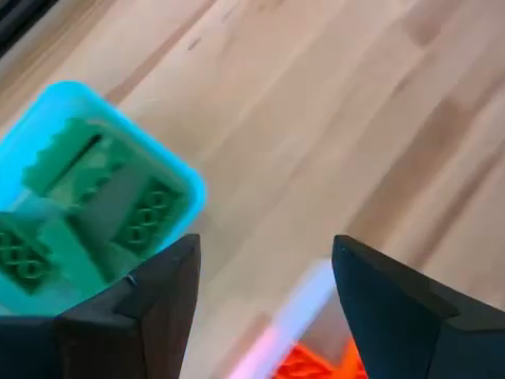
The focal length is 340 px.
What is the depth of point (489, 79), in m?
0.349
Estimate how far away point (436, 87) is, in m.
0.339
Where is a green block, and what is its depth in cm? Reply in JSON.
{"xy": [3, 242], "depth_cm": 25.9}
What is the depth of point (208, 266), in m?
0.302
